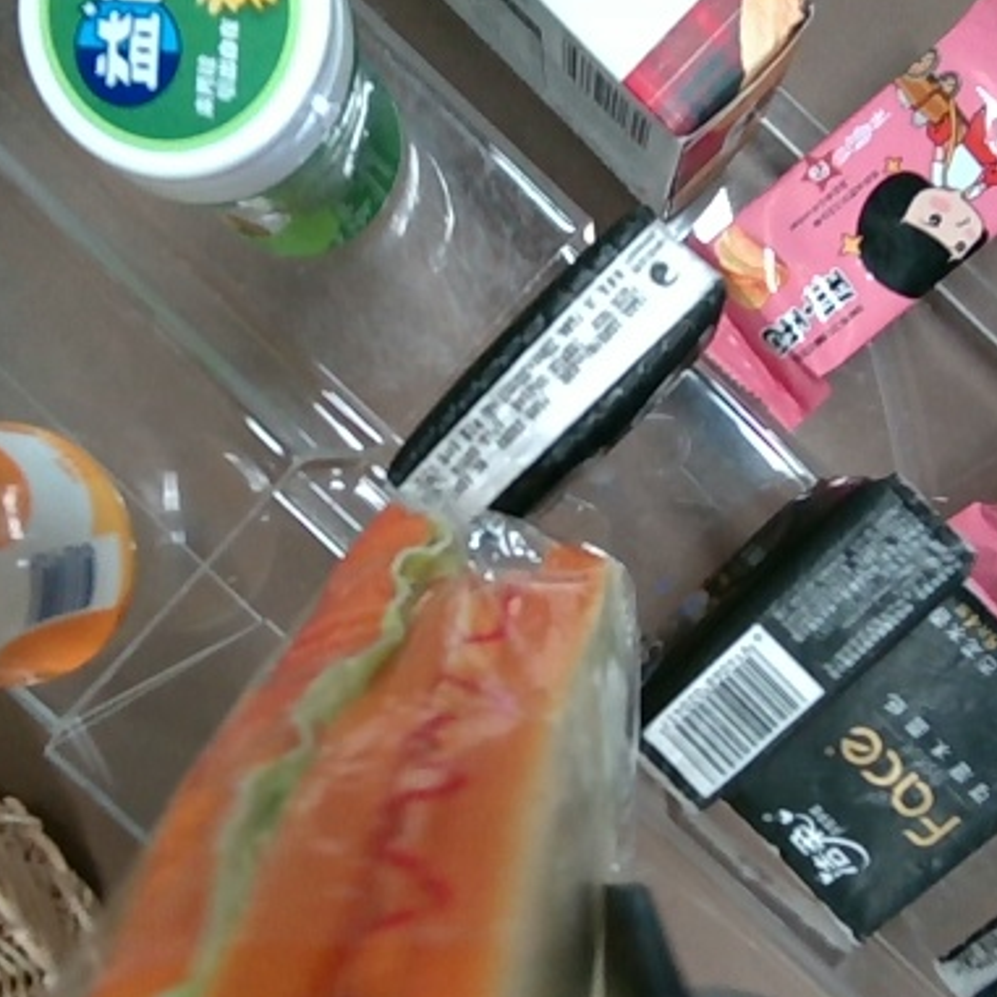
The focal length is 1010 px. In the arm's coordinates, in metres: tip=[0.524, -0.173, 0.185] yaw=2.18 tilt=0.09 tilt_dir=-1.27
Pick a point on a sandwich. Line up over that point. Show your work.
Sandwich: at (393, 838)
Spot straight below the gripper: (500, 673)
Offset right in the image ≈ 0.004 m
Offset up in the image ≈ 0.029 m (measured parallel to the ground, though from here the point appears below the landing spot)
Image right, in the arm's axes = (cos(yaw), sin(yaw)) = (cos(2.18), sin(2.18)) = (-0.572, 0.820)
Image up, in the arm's axes = (-sin(yaw), cos(yaw)) = (-0.820, -0.572)
Move = offset right · image right + offset up · image up = 0.004 · (-0.572, 0.820) + 0.029 · (-0.820, -0.572) = (-0.026, -0.013) m
Target = tip + move = (0.524, -0.173) + (-0.026, -0.013) = (0.498, -0.186) m
Length of the move = √((-0.026)² + (-0.013)²) = 0.029 m
Lined up before moving (within 0.02 m)? 0.029 ≥ 0.02, so no
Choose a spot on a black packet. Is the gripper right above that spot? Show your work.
Black packet: at (561, 367)
Spot straight below the gripper: (500, 673)
Offset right in the image ≈ 0.022 m
Offset up in the image ≈ 0.089 m
Image right, in the arm's axes = (cos(yaw), sin(yaw)) = (cos(2.18), sin(2.18)) = (-0.572, 0.820)
Image up, in the arm's axes = (-sin(yaw), cos(yaw)) = (-0.820, -0.572)
Move = offset right · image right + offset up · image up = 0.022 · (-0.572, 0.820) + 0.089 · (-0.820, -0.572) = (-0.086, -0.033) m
Target = tip + move = (0.524, -0.173) + (-0.086, -0.033) = (0.438, -0.206) m
Length of the move = √((-0.086)² + (-0.033)²) = 0.092 m
Lined up (within 0.02 m)? 0.092 ≥ 0.02, so no
